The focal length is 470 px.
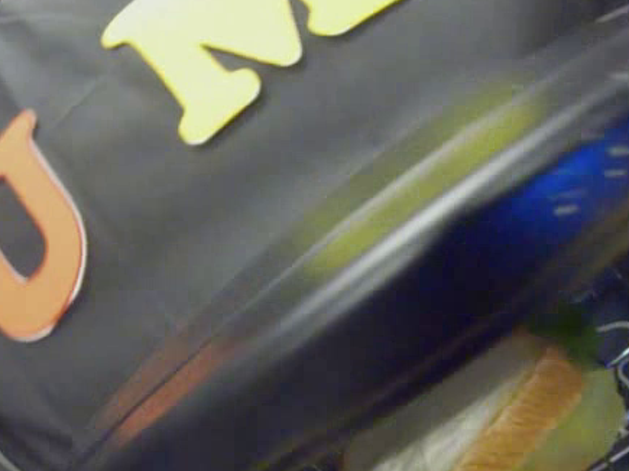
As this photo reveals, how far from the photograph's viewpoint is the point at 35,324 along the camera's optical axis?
1.847 feet

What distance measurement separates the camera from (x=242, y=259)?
1.656ft

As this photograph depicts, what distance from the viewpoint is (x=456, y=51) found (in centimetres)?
45.7

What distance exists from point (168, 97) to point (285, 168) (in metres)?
0.193

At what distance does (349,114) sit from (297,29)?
14.6cm

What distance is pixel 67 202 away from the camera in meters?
0.550

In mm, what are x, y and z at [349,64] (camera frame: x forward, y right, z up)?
(483, 27, 218)

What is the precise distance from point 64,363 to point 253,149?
41.3 centimetres

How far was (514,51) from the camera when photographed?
1.453 feet

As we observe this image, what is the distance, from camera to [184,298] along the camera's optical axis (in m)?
0.519

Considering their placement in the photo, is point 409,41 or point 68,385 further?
point 68,385

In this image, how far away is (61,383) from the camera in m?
0.562

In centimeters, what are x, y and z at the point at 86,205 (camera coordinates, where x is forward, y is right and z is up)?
(54.6, -29.8, 5.5)

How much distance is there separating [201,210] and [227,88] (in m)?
0.162

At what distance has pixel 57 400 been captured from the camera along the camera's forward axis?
1.859ft

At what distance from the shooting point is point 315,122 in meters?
0.491

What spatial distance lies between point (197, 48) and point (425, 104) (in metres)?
0.293

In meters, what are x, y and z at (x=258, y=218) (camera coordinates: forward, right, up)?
(0.502, -0.061, 0.022)

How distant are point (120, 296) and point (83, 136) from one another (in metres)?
0.245

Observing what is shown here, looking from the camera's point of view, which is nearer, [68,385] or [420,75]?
[420,75]
